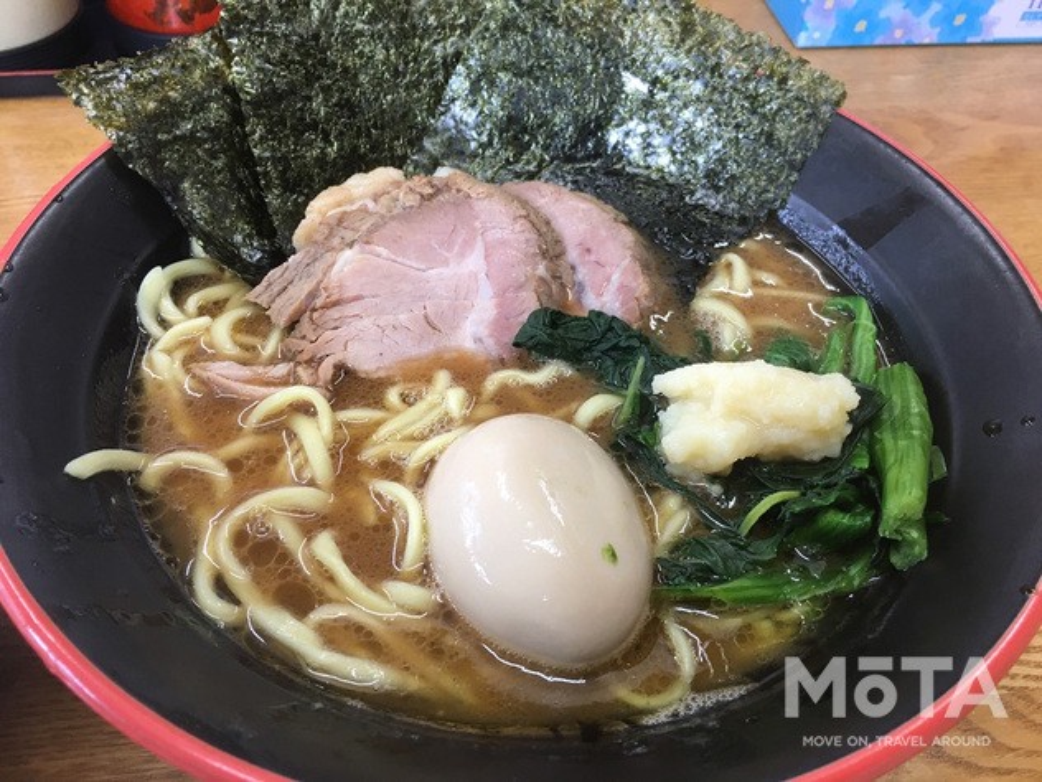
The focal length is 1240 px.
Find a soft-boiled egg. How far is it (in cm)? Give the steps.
Location: (539, 540)
Endpoints: (474, 431), (609, 655)
Size in the image = √((609 - 474)² + (655 - 431)²) = 262 px
True size ≈ 5.5 cm
Depth = focal length · true size / size in the image = 1240 · 5.5 / 262 = 26.0 cm
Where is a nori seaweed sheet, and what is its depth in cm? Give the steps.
Location: (185, 142)
Endpoints: (126, 58), (269, 266)
Size in the image = √((269 - 126)² + (266 - 58)²) = 252 px
True size ≈ 6.6 cm
Depth = focal length · true size / size in the image = 1240 · 6.6 / 252 = 32.5 cm
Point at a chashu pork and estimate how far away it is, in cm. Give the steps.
Location: (416, 277)
Endpoints: (254, 301), (558, 241)
Size in the image = √((558 - 254)² + (301 - 241)²) = 310 px
True size ≈ 8.3 cm
Depth = focal length · true size / size in the image = 1240 · 8.3 / 310 = 33.2 cm
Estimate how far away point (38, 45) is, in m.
0.424
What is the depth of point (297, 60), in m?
0.333
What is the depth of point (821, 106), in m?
0.346
